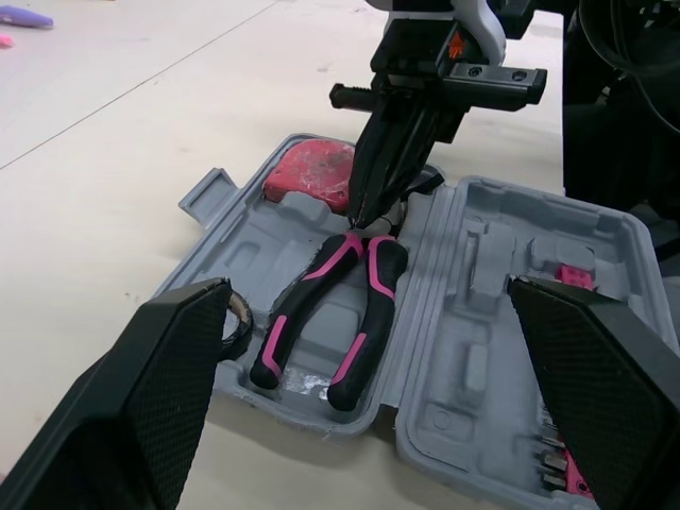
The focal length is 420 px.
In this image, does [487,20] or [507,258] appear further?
[507,258]

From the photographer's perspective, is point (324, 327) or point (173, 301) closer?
point (173, 301)

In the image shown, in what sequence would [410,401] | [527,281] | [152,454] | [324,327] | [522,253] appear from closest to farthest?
[152,454] → [527,281] → [410,401] → [324,327] → [522,253]

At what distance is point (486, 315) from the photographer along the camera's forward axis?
0.22 metres

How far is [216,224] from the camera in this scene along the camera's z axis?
24.8 centimetres

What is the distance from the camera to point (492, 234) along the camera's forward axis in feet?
0.84

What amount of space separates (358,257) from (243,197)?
8.8 centimetres

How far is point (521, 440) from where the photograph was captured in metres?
0.18

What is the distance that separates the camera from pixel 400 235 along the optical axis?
10.17 inches

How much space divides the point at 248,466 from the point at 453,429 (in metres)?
0.09

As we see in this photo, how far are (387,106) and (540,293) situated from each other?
15.2 cm

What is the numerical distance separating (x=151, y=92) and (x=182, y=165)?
0.13 metres

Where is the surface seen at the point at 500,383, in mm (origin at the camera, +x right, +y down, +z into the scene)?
(78, 60, 194)

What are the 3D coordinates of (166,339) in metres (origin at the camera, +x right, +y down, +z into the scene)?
(-0.027, 0.014, 0.067)

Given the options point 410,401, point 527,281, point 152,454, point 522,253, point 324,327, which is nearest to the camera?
point 152,454

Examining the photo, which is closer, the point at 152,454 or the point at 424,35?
the point at 152,454

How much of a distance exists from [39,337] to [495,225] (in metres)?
0.27

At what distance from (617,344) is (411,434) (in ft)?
0.39

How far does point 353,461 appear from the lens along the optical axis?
0.18m

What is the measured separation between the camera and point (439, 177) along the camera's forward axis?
284 millimetres

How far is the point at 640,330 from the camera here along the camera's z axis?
0.07 m

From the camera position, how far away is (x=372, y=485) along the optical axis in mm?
177

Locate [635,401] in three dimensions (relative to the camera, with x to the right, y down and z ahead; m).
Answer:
(0.045, 0.022, 0.060)
